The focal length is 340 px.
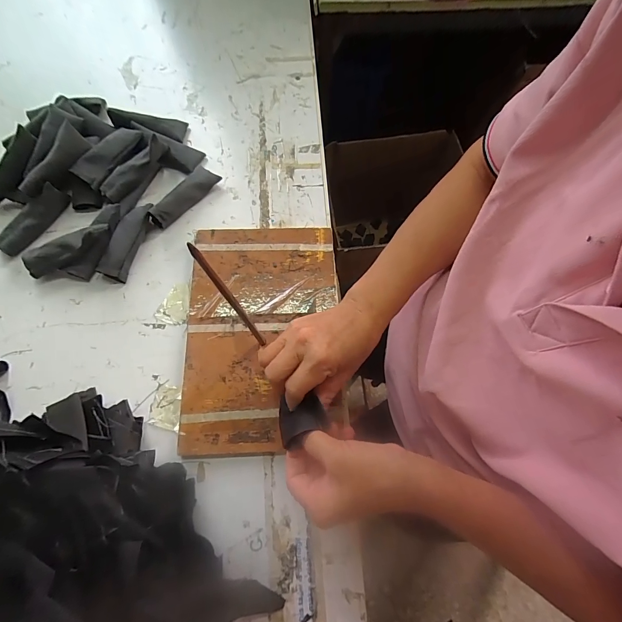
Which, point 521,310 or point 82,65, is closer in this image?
point 521,310

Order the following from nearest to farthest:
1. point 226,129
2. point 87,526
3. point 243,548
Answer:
1. point 87,526
2. point 243,548
3. point 226,129

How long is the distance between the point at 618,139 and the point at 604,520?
0.220 meters

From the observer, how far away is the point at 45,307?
0.417 meters

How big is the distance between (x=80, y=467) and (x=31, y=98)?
589 mm

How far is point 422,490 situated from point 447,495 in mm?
20

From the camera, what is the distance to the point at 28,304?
1.369 feet

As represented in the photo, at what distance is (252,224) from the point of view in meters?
0.461

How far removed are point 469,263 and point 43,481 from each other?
1.292 feet

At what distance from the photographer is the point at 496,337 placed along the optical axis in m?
0.266

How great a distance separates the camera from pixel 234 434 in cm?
36.0

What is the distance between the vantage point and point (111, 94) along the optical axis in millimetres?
522

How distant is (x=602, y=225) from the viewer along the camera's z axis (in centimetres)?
18.5

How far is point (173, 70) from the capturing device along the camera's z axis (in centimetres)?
55.2

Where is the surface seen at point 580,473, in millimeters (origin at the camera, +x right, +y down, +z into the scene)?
(170, 103, 212)

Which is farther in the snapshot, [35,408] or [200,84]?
[200,84]

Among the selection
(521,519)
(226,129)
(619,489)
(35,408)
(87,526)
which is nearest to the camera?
(619,489)

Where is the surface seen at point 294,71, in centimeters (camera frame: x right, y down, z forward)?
(-2.7, -39.4, 55.3)

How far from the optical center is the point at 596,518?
0.199m

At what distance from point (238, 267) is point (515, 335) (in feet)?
1.023

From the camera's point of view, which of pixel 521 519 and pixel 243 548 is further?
pixel 243 548

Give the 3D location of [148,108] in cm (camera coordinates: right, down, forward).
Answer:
(-24.7, -30.8, 50.9)

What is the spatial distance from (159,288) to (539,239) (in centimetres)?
40.2
